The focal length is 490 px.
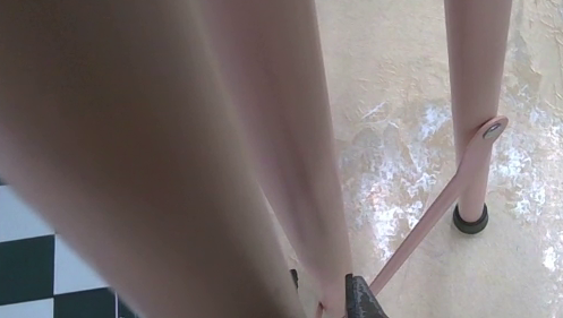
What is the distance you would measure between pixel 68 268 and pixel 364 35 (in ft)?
0.769

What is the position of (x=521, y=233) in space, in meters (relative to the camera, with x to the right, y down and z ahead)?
(0.142, 0.044, 0.269)

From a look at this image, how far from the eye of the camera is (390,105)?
314mm

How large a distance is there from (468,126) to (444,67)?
18.3cm

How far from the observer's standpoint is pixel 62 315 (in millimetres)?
279

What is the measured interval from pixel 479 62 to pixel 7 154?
0.353 feet

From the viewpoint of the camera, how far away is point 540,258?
0.860 ft

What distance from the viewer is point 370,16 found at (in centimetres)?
34.1

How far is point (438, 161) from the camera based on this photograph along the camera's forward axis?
11.58 inches

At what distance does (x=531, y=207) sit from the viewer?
0.274 m

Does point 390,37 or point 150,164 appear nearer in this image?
point 150,164

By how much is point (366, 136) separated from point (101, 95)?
0.278m

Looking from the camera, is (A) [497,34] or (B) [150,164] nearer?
(B) [150,164]

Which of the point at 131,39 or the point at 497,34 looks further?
the point at 497,34

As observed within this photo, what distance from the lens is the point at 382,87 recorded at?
1.048ft

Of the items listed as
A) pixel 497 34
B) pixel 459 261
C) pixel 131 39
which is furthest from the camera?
pixel 459 261

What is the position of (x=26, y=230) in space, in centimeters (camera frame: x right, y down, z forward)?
(-14.7, 4.2, 30.1)

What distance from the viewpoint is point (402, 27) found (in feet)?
1.094

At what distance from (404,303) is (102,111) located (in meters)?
0.257

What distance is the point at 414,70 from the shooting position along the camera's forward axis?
320 mm

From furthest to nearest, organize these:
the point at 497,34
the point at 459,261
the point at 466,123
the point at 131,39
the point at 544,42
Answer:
the point at 544,42, the point at 459,261, the point at 466,123, the point at 497,34, the point at 131,39

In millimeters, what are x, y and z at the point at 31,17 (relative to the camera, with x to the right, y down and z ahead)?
(-17, -9, 37)

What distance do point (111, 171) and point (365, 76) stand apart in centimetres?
29.6
